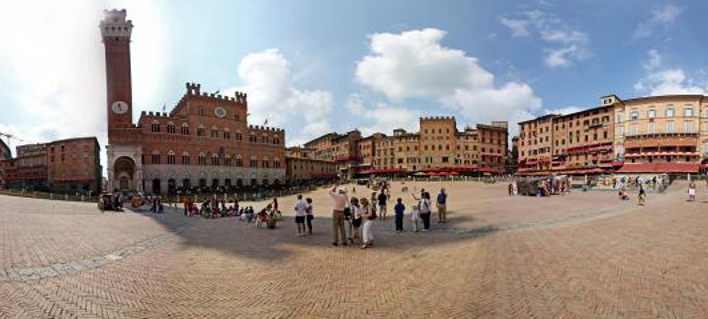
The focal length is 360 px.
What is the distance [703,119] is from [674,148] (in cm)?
635

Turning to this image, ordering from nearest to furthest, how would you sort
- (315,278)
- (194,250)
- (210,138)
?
(315,278), (194,250), (210,138)

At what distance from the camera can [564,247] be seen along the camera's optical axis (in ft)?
35.2

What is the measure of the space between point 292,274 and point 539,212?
15446 millimetres

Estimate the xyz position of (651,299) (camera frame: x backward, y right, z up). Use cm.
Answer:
(-665, 521, -246)

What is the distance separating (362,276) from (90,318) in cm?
519

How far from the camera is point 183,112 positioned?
57.4m

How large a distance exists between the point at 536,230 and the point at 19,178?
3987 inches

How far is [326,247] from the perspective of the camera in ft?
39.1

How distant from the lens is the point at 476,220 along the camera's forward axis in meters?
17.3

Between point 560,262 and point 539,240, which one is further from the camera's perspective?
point 539,240

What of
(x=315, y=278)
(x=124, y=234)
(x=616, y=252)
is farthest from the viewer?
(x=124, y=234)

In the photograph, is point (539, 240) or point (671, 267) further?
point (539, 240)

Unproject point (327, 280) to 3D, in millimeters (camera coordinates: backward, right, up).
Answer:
(-8096, -609, -2688)

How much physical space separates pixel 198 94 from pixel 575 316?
58.1 m

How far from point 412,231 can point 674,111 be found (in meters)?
68.3

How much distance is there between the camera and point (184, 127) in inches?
2117

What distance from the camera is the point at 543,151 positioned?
79.4 metres

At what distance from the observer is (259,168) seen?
207 feet

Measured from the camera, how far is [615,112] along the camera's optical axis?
6624cm

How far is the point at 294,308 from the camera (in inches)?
255

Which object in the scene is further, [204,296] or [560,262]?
[560,262]

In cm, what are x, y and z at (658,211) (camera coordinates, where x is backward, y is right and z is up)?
(-1916, 1539, -264)
